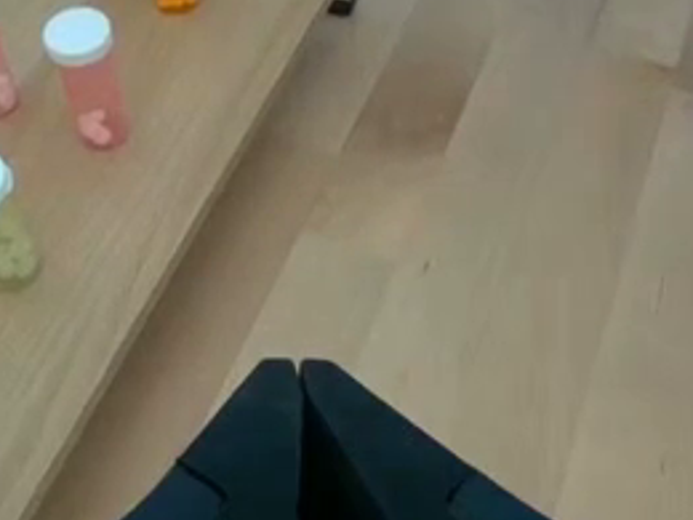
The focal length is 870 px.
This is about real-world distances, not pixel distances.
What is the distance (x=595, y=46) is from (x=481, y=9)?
6.7 centimetres

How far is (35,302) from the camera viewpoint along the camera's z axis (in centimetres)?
33.7

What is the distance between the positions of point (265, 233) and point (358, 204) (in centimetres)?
5.0

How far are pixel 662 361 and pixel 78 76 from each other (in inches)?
10.94

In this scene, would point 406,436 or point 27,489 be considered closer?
point 406,436

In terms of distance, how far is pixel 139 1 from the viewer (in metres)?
0.43

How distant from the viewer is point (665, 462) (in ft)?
1.23

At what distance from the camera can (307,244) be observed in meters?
0.42

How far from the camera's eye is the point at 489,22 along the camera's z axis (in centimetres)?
51.3

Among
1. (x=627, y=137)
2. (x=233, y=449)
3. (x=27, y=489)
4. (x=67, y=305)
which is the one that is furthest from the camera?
(x=627, y=137)

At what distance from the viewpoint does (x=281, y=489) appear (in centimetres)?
7.1

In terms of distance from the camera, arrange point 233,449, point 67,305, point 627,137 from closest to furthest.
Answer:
point 233,449
point 67,305
point 627,137

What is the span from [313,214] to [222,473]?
0.36m

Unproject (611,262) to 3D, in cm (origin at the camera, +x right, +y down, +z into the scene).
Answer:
(12.2, 0.1, 42.6)

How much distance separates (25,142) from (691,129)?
0.34 metres

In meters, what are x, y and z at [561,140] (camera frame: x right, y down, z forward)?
(0.108, -0.062, 0.466)

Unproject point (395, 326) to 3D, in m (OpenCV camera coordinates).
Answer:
(0.021, 0.030, 0.399)

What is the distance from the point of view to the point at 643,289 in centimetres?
41.9

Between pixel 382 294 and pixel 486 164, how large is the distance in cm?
9.6

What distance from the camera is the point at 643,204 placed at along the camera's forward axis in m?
0.45

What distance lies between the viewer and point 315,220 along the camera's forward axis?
0.43 m

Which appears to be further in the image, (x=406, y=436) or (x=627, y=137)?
(x=627, y=137)

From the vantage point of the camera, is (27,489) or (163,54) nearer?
(27,489)
